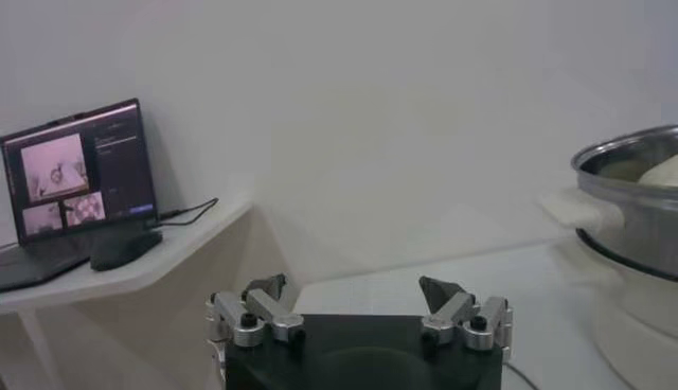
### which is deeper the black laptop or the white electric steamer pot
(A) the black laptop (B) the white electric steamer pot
A

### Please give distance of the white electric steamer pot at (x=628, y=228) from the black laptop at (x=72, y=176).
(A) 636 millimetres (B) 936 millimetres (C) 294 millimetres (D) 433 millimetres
B

